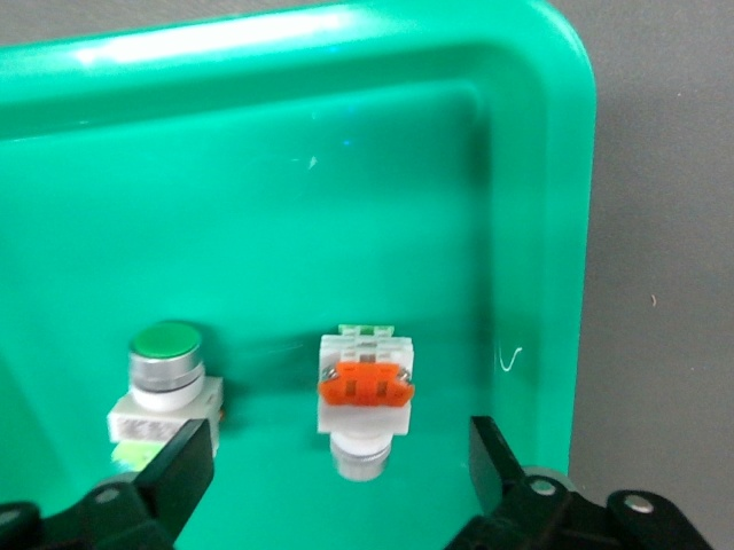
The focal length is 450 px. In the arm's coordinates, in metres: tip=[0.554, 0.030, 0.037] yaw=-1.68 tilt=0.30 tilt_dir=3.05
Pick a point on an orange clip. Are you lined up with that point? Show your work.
Orange clip: pixel (365, 384)
Spot straight below the gripper: (344, 415)
Gap right in the image ≈ 0.008 m
Gap up in the image ≈ 0.015 m
Image right, in the arm's axes = (cos(yaw), sin(yaw)) = (cos(-1.68), sin(-1.68)) = (-0.109, -0.994)
Image up, in the arm's axes = (-sin(yaw), cos(yaw)) = (0.994, -0.109)
Move = gap right * image right + gap up * image up = 0.008 * (-0.109, -0.994) + 0.015 * (0.994, -0.109) = (0.014, -0.010) m
Target = tip + move = (0.554, 0.030) + (0.014, -0.010) = (0.568, 0.020) m
Distance to move = sqrt(0.014^2 + (-0.010)^2) = 0.017 m
Lined up (within 0.02 m)? 0.017 < 0.02, so yes
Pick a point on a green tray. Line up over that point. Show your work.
Green tray: pixel (268, 180)
Spot straight below the gripper: (344, 415)
Gap right in the image ≈ -0.026 m
Gap up in the image ≈ 0.092 m
Image right, in the arm's axes = (cos(yaw), sin(yaw)) = (cos(-1.68), sin(-1.68)) = (-0.109, -0.994)
Image up, in the arm's axes = (-sin(yaw), cos(yaw)) = (0.994, -0.109)
Move = gap right * image right + gap up * image up = -0.026 * (-0.109, -0.994) + 0.092 * (0.994, -0.109) = (0.094, 0.016) m
Target = tip + move = (0.554, 0.030) + (0.094, 0.016) = (0.648, 0.046) m
Distance to move = sqrt(0.094^2 + 0.016^2) = 0.095 m
Lined up to begin with (within 0.02 m)? 0.095 >= 0.02, so no
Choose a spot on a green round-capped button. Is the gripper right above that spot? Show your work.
Green round-capped button: pixel (164, 340)
Spot straight below the gripper: (344, 415)
Gap right in the image ≈ -0.075 m
Gap up in the image ≈ 0.029 m
Image right, in the arm's axes = (cos(yaw), sin(yaw)) = (cos(-1.68), sin(-1.68)) = (-0.109, -0.994)
Image up, in the arm's axes = (-sin(yaw), cos(yaw)) = (0.994, -0.109)
Move = gap right * image right + gap up * image up = -0.075 * (-0.109, -0.994) + 0.029 * (0.994, -0.109) = (0.037, 0.071) m
Target = tip + move = (0.554, 0.030) + (0.037, 0.071) = (0.591, 0.101) m
Distance to move = sqrt(0.037^2 + 0.071^2) = 0.080 m
Lined up (within 0.02 m)? 0.080 >= 0.02, so no
